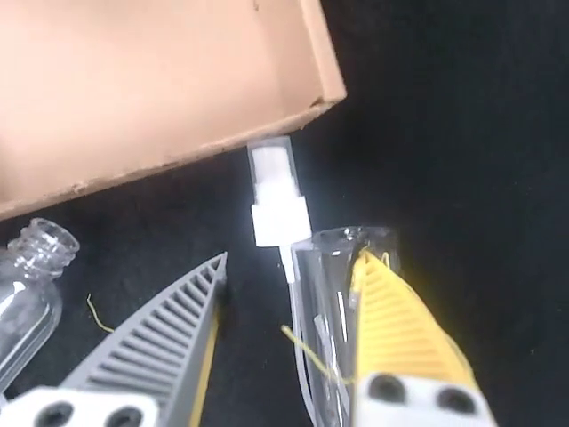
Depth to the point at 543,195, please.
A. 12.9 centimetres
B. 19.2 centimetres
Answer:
B
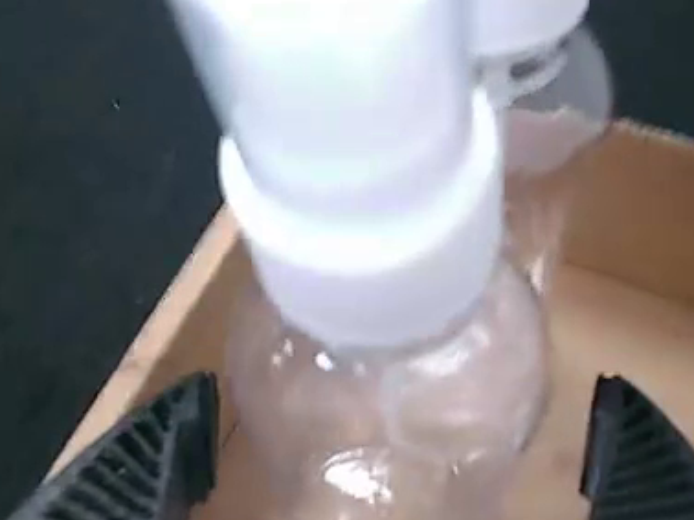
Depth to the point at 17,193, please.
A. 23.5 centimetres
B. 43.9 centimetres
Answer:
A
